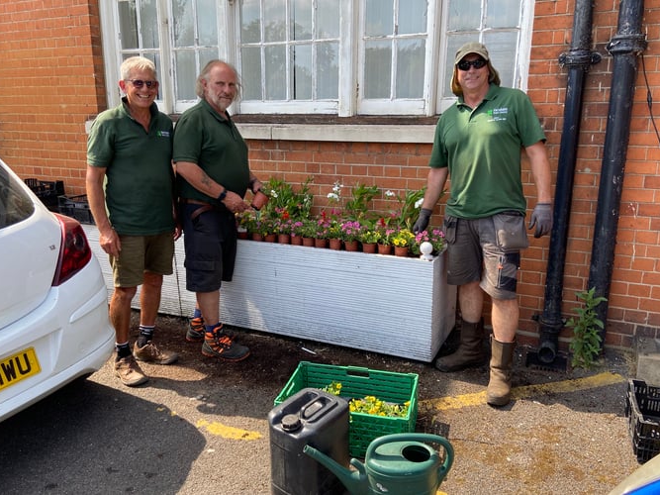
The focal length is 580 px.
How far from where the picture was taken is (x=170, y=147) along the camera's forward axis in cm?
402

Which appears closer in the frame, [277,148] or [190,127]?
[190,127]

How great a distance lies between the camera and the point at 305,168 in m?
5.23

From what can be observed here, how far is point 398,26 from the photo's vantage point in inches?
190

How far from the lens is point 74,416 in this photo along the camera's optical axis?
362cm

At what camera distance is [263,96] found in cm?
557

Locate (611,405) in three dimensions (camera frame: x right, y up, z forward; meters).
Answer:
(1.81, -1.01, 3.71)

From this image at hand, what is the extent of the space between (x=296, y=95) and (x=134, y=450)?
345cm

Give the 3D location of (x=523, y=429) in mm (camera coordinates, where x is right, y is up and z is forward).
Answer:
(1161, -1087, 3452)

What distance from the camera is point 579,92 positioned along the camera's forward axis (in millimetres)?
4016

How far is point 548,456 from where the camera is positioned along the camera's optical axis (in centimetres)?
318

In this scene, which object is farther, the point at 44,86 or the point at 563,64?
the point at 44,86

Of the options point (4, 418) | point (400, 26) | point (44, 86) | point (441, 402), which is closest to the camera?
point (4, 418)

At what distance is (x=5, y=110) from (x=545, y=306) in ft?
20.6

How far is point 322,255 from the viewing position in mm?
4441

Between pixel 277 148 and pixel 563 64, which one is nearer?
pixel 563 64

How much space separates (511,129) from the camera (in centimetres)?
367

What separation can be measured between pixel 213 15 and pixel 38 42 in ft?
6.96

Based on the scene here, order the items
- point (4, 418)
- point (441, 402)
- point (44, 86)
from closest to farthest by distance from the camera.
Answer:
point (4, 418)
point (441, 402)
point (44, 86)

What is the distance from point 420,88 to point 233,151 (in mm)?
1763

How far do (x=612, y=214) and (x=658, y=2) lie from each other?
1417 mm

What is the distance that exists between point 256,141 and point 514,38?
238 centimetres

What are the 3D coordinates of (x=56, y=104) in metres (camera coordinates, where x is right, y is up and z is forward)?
(-3.01, 1.58, 6.35)
